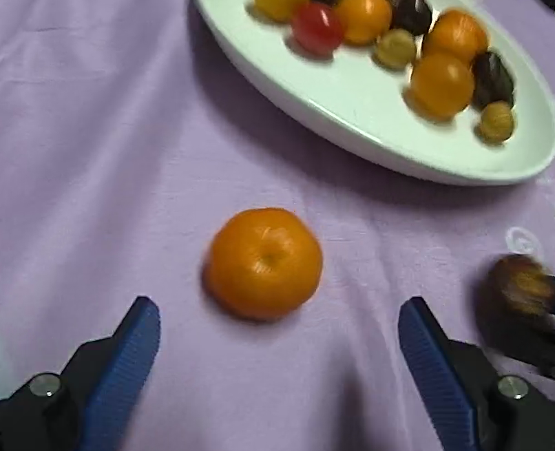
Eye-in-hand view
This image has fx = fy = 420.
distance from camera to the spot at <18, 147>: 15.4 cm
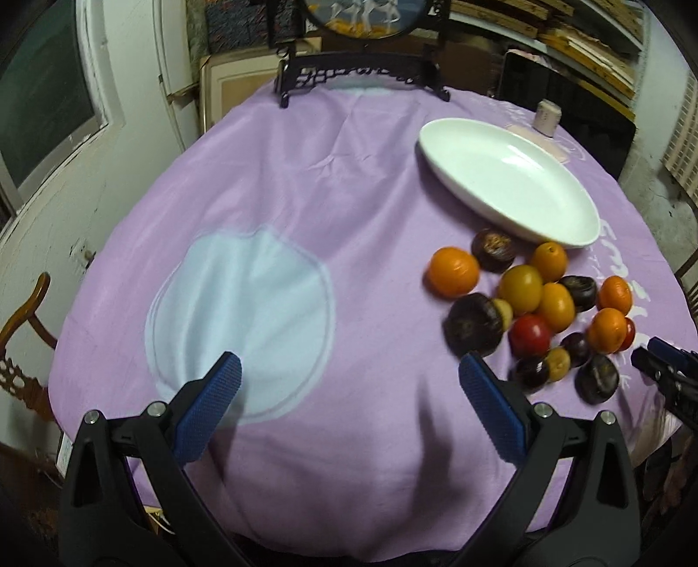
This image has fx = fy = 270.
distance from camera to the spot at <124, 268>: 18.6 cm
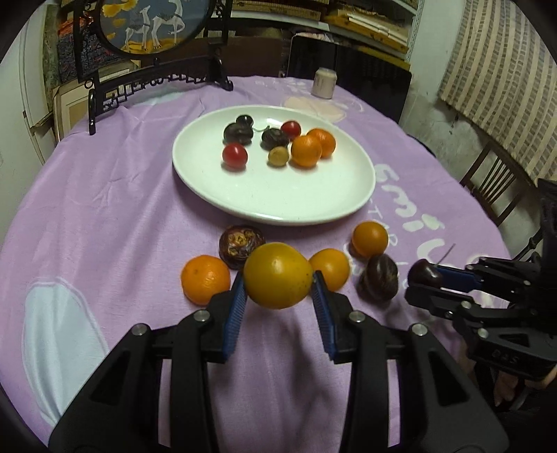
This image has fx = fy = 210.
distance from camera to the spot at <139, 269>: 15.0 cm
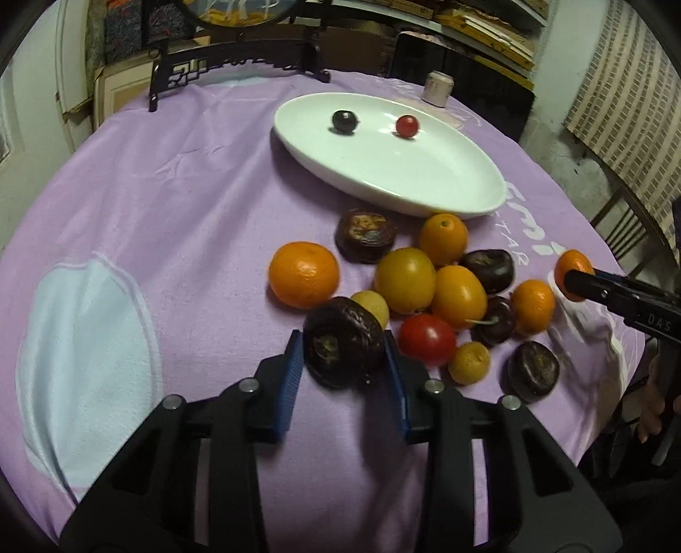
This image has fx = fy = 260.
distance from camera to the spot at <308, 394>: 11.2 cm
